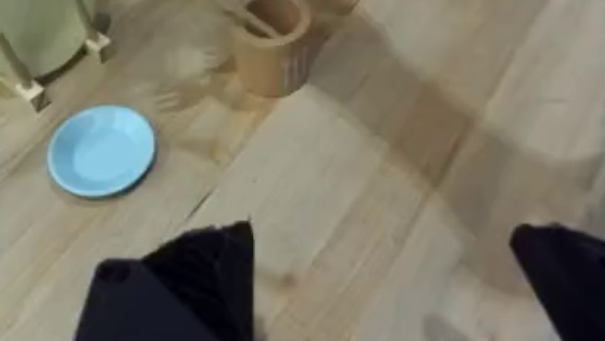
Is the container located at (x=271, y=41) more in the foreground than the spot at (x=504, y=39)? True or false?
true
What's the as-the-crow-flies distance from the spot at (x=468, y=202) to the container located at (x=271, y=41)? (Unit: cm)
18.1 centimeters
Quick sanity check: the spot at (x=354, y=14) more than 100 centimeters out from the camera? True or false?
false
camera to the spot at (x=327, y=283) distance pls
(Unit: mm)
375 millimeters
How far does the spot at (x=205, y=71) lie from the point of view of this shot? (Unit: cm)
46.6 centimeters
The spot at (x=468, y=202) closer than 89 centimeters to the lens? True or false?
true
